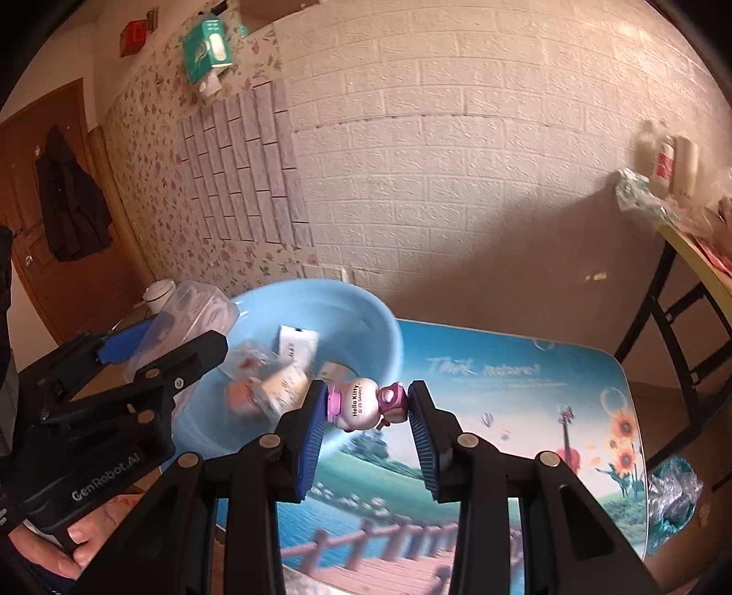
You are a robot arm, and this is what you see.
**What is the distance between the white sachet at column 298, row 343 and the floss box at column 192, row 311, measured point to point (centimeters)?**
21.7

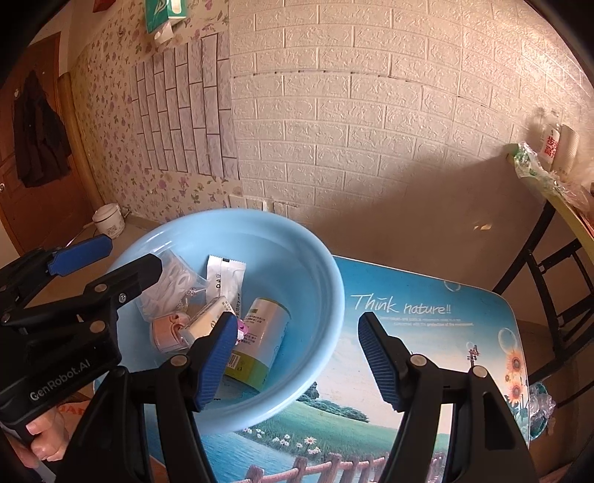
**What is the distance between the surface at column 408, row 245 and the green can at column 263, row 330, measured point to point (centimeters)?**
70.0

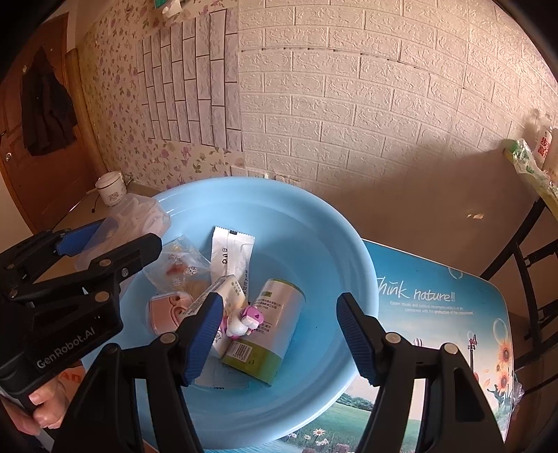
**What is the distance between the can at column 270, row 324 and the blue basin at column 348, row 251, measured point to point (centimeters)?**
8.9

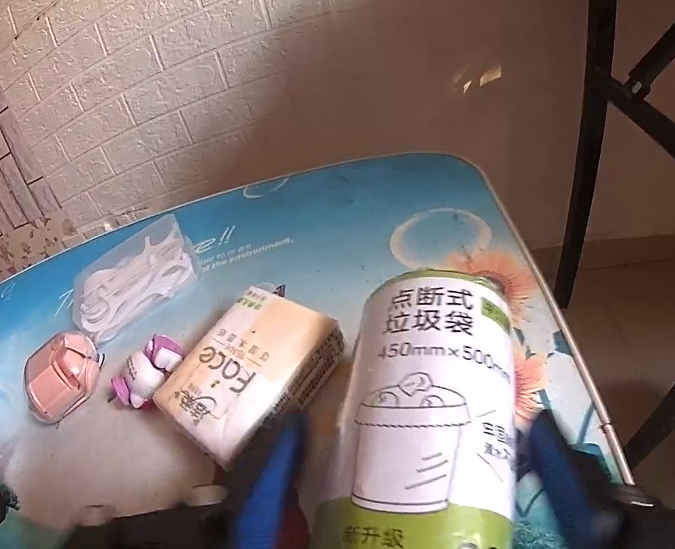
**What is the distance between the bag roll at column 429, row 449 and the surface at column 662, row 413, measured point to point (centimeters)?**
48.3

